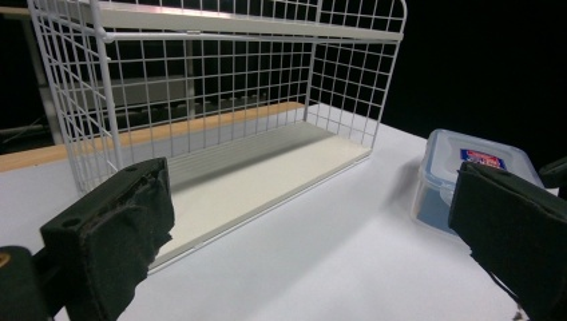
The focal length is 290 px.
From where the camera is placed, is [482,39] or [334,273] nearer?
[334,273]

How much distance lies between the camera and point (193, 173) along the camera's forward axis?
36.8 centimetres

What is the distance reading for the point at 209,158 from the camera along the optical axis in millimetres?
408

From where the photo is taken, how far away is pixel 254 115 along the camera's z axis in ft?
1.980

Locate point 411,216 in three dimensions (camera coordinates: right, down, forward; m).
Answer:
(0.159, 0.069, 0.360)

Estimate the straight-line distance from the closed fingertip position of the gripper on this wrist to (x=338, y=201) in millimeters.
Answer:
272

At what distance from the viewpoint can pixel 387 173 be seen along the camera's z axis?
1.494 feet

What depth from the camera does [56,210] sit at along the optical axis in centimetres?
29.9

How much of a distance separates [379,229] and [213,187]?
199 mm

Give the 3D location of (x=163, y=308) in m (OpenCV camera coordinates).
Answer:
(-0.091, 0.112, 0.219)

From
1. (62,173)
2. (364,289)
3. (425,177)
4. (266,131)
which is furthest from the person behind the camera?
(266,131)

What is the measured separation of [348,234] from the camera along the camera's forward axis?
0.318m

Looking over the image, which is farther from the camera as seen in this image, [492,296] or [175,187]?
[175,187]

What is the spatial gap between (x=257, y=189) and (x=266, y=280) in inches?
4.88

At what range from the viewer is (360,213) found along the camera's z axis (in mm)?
356

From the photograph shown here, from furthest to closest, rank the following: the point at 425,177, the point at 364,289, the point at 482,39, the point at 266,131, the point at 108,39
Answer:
the point at 482,39 > the point at 266,131 > the point at 425,177 > the point at 364,289 > the point at 108,39

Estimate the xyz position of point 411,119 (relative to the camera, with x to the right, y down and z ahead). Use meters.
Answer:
(0.346, -0.111, 0.784)

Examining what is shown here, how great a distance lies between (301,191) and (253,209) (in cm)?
8.2

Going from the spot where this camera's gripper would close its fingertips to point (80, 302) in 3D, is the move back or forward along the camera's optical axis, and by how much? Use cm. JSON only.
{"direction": "back", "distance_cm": 5.5}

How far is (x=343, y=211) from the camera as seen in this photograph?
0.354 meters

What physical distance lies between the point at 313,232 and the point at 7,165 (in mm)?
393

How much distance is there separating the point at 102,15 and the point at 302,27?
0.162m

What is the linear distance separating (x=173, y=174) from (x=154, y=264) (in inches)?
5.39

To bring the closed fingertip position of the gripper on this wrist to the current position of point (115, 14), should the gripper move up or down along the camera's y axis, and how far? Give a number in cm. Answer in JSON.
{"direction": "up", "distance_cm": 8.9}

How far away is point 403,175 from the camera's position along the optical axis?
1.493 ft

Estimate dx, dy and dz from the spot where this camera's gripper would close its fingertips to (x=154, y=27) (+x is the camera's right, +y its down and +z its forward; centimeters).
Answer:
(-8.8, -8.8, 6.1)

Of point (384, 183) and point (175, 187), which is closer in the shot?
point (175, 187)
